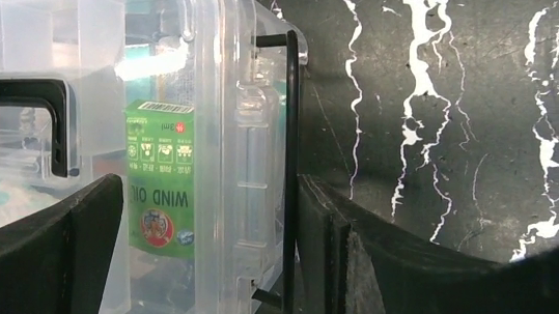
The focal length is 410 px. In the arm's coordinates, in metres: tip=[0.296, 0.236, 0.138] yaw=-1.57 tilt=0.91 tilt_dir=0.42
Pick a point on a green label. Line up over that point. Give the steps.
Green label: at (159, 127)
Where the gripper would land: (207, 182)
Error right in the image ~ -0.018 m
Error up in the image ~ 0.020 m
Image right, in the arm's axes = (cos(yaw), sin(yaw)) = (cos(-1.57), sin(-1.57)) = (0.001, -1.000)
Image up, in the arm's axes = (-sin(yaw), cos(yaw)) = (1.000, 0.001)
Move = error right * image right + error up * image up = -0.018 * (0.001, -1.000) + 0.020 * (1.000, 0.001) = (0.020, 0.018) m
Goal = tip + move = (0.296, 0.236) + (0.020, 0.018) = (0.316, 0.254) m
Length of the move = sqrt(0.020**2 + 0.018**2) = 0.027 m
Already lined up (within 0.02 m)? 0.027 >= 0.02, so no
